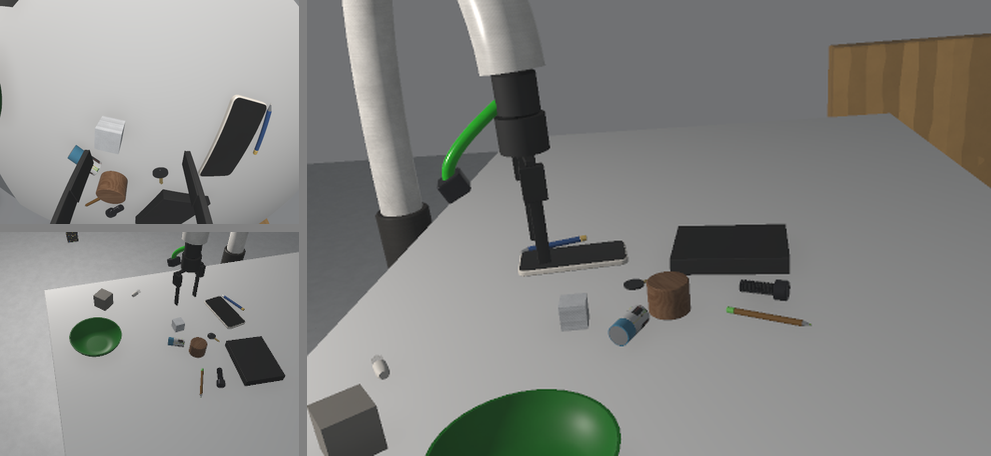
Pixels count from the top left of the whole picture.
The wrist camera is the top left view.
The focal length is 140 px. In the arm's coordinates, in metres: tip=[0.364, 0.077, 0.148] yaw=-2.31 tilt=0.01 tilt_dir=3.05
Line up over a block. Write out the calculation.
Block: pixel (109, 134)
Where the gripper would land: (141, 111)
Offset right in the picture ≈ -0.035 m
Offset up in the picture ≈ -0.013 m
Picture right, in the arm's axes = (cos(yaw), sin(yaw)) = (cos(-2.31), sin(-2.31)) = (-0.674, -0.739)
Picture up, in the arm's axes = (-sin(yaw), cos(yaw)) = (0.739, -0.674)
Move = offset right × picture right + offset up × picture up = -0.035 × (-0.674, -0.739) + (-0.013) × (0.739, -0.674) = (0.014, 0.035) m
New position = tip + move = (0.364, 0.077) + (0.014, 0.035) = (0.378, 0.112) m
Length of the move = √(0.014² + 0.035²) = 0.038 m
Already lined up (within 0.02 m)? 0.038 ≥ 0.02, so no
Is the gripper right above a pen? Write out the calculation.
Pen: pixel (263, 130)
Where the gripper would land: (141, 111)
Offset right in the picture ≈ 0.200 m
Offset up in the picture ≈ -0.033 m
Picture right, in the arm's axes = (cos(yaw), sin(yaw)) = (cos(-2.31), sin(-2.31)) = (-0.674, -0.739)
Picture up, in the arm's axes = (-sin(yaw), cos(yaw)) = (0.739, -0.674)
Move = offset right × picture right + offset up × picture up = 0.200 × (-0.674, -0.739) + (-0.033) × (0.739, -0.674) = (-0.159, -0.126) m
New position = tip + move = (0.364, 0.077) + (-0.159, -0.126) = (0.205, -0.049) m
Length of the move = √((-0.159)² + (-0.126)²) = 0.203 m
Lined up (within 0.02 m)? 0.203 ≥ 0.02, so no
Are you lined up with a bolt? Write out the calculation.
Bolt: pixel (113, 211)
Where the gripper would land: (141, 111)
Offset right in the picture ≈ -0.074 m
Offset up in the picture ≈ -0.246 m
Picture right, in the arm's axes = (cos(yaw), sin(yaw)) = (cos(-2.31), sin(-2.31)) = (-0.674, -0.739)
Picture up, in the arm's axes = (-sin(yaw), cos(yaw)) = (0.739, -0.674)
Move = offset right × picture right + offset up × picture up = -0.074 × (-0.674, -0.739) + (-0.246) × (0.739, -0.674) = (-0.132, 0.220) m
New position = tip + move = (0.364, 0.077) + (-0.132, 0.220) = (0.232, 0.297) m
Length of the move = √((-0.132)² + 0.220²) = 0.257 m
Lined up (within 0.02 m)? 0.257 ≥ 0.02, so no
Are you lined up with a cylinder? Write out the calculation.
Cylinder: pixel (112, 187)
Where the gripper would land: (141, 111)
Offset right in the picture ≈ -0.048 m
Offset up in the picture ≈ -0.112 m
Picture right, in the arm's axes = (cos(yaw), sin(yaw)) = (cos(-2.31), sin(-2.31)) = (-0.674, -0.739)
Picture up, in the arm's axes = (-sin(yaw), cos(yaw)) = (0.739, -0.674)
Move = offset right × picture right + offset up × picture up = -0.048 × (-0.674, -0.739) + (-0.112) × (0.739, -0.674) = (-0.050, 0.111) m
New position = tip + move = (0.364, 0.077) + (-0.050, 0.111) = (0.314, 0.188) m
Length of the move = √((-0.050)² + 0.111²) = 0.122 m
Lined up (within 0.02 m)? 0.122 ≥ 0.02, so no
